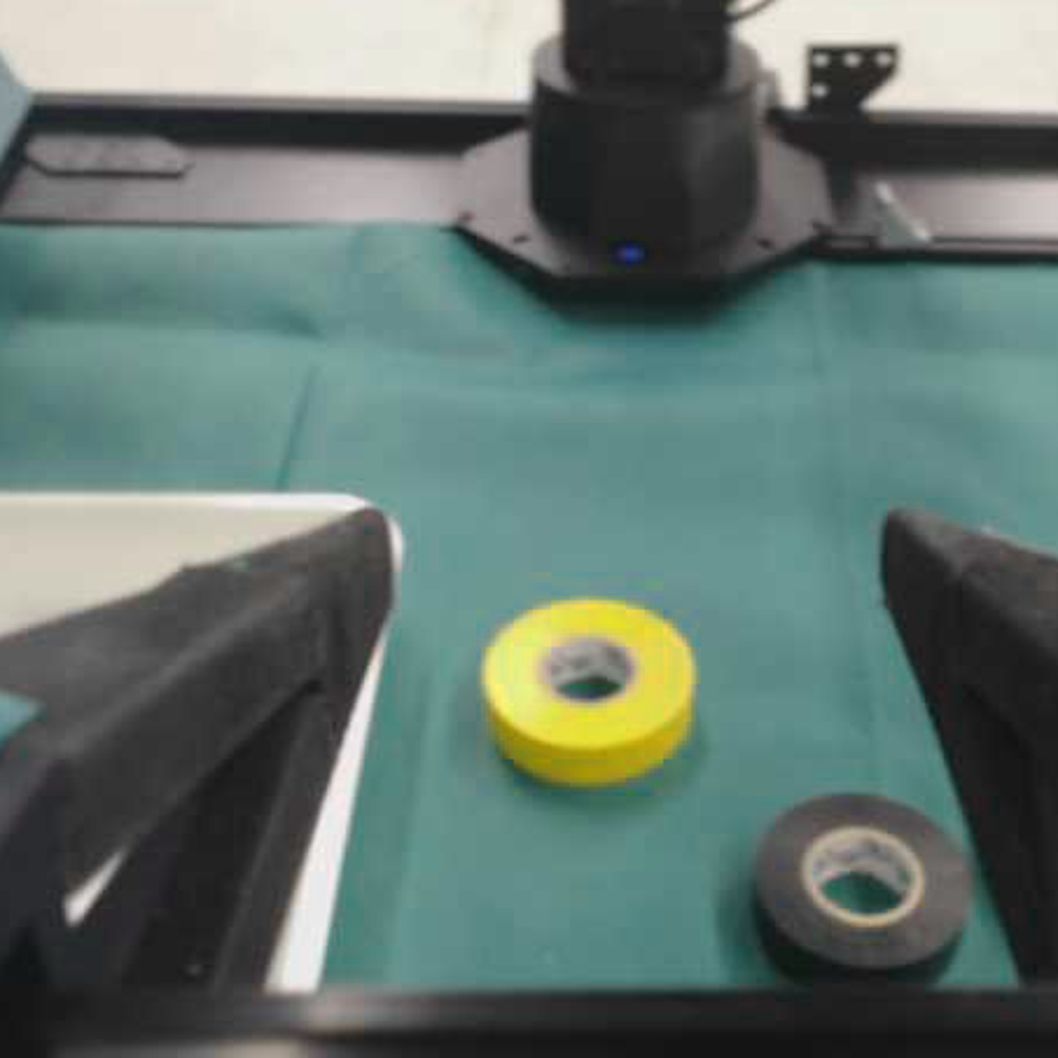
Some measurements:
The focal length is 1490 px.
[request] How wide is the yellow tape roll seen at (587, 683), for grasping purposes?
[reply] 7.1 cm wide.
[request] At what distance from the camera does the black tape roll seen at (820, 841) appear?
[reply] 46.9 cm or so.
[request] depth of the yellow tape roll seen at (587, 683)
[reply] 54.5 cm from the camera.
